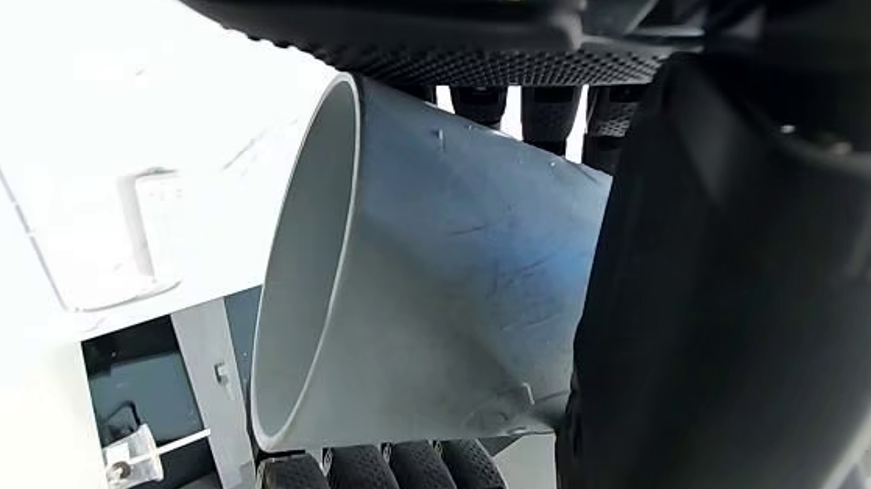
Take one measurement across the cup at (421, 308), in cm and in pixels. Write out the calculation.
Physical size ≈ 6.3 cm
Edge pixels: (394, 441), (460, 118)
Size in pixels = sqrt((460 - 394)^2 + (441 - 118)^2) = 330 px
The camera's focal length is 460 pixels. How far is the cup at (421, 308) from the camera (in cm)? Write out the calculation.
Depth = focal length * physical size / size in pixels = 460 * 6.3 / 330 = 8.8 cm
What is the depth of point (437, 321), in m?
0.082
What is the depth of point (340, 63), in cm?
8.2
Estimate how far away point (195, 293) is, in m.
0.971
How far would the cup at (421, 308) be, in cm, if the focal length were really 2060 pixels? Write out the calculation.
Depth = focal length * physical size / size in pixels = 2060 * 6.3 / 330 = 39.3 cm
